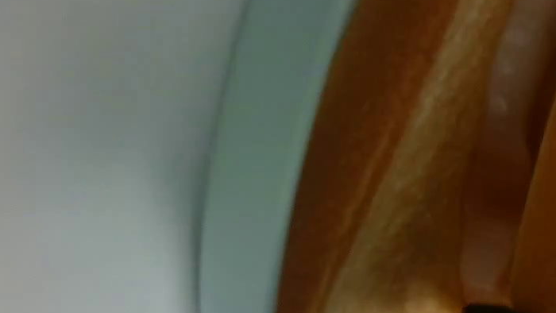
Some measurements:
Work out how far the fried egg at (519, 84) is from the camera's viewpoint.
5.2 inches.

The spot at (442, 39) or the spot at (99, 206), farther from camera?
The spot at (442, 39).

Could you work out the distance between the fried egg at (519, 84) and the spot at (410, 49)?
1.3 inches.

